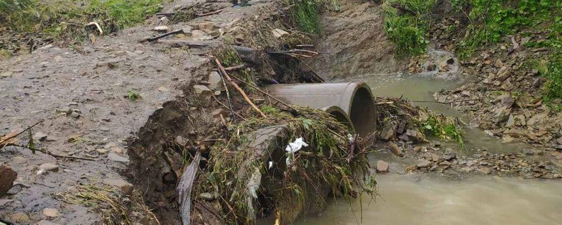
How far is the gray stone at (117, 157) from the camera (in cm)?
342.6
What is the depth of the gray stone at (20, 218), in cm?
256.6
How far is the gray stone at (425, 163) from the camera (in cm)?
562.1
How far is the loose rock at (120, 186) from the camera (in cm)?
310.5
